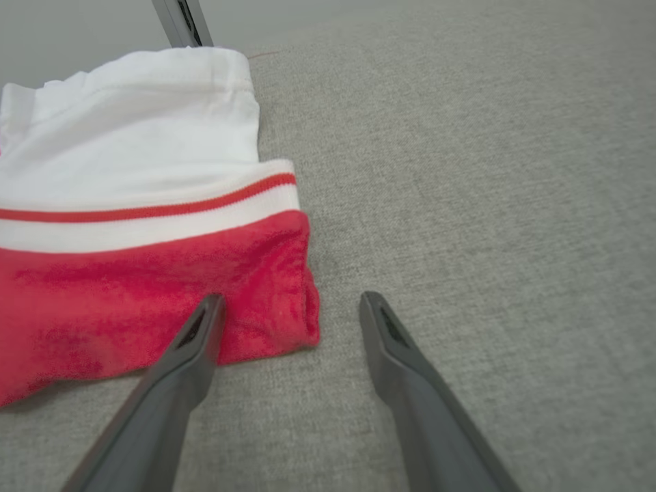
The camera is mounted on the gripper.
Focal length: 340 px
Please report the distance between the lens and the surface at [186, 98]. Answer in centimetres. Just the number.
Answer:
15.1
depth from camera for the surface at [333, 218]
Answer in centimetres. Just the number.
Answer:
12.9
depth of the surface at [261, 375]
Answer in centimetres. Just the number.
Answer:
9.4
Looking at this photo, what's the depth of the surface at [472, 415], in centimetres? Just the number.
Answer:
8.6
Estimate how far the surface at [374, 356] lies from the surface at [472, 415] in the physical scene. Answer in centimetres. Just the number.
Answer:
2.8
